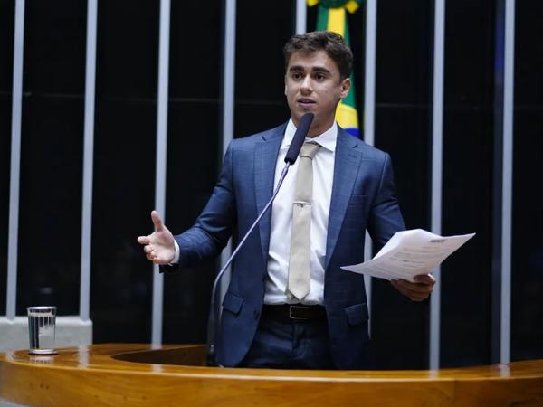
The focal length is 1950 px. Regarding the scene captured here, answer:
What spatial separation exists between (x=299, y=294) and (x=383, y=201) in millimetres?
527

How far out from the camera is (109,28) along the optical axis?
367 inches

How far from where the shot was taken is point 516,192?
9655 millimetres

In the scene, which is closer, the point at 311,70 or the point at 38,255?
the point at 311,70

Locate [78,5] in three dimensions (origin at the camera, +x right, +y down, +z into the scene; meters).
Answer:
(-0.91, -0.94, 9.22)

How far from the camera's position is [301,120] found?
16.0 feet

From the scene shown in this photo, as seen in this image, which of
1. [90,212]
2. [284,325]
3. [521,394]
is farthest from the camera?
[90,212]

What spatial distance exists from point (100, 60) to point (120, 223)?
790mm

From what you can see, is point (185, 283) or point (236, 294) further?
point (185, 283)

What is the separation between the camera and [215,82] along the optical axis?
9428 mm

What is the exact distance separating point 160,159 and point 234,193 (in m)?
3.52

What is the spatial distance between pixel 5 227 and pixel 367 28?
193 cm

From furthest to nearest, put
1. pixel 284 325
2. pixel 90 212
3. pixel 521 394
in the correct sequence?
pixel 90 212 > pixel 284 325 > pixel 521 394

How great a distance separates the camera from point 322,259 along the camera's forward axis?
5141 mm

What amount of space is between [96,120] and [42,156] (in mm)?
329

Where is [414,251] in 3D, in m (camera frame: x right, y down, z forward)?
(0.32, 0.11, 4.33)

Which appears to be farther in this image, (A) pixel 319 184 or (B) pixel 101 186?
(B) pixel 101 186

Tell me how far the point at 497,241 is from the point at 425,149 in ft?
1.94

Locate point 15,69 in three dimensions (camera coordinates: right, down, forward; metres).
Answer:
(-1.15, -0.60, 8.77)

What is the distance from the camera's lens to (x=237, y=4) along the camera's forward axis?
9.48 m

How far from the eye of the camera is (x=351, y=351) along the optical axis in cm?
517

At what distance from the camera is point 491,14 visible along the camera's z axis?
9647mm

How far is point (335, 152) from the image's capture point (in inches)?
211
